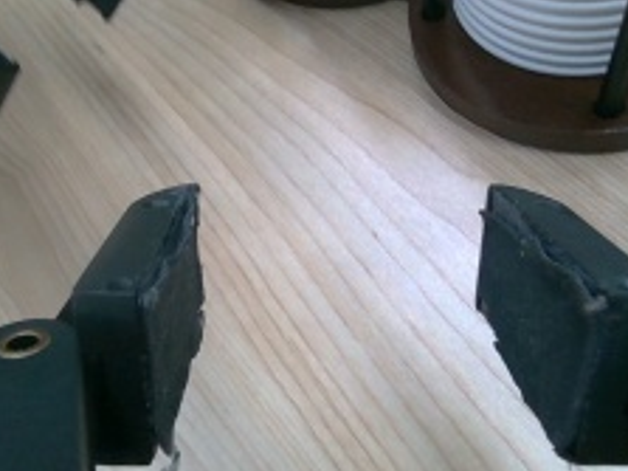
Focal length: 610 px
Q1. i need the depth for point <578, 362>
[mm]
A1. About 75mm.

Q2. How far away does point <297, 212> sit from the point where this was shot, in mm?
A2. About 195mm.

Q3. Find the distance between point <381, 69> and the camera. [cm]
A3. About 21.1cm.

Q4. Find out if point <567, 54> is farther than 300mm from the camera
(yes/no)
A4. No.

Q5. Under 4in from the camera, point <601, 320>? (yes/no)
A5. Yes.

